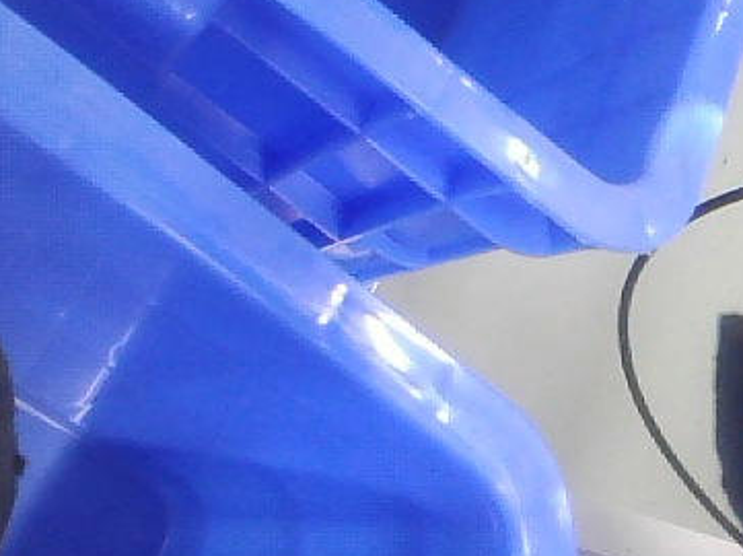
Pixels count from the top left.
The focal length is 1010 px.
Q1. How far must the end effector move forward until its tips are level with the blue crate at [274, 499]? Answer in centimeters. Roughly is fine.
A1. 11 centimeters forward.

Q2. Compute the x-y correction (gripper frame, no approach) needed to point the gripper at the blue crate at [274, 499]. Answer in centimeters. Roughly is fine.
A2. Move the gripper 2 centimeters left and 10 centimeters down.

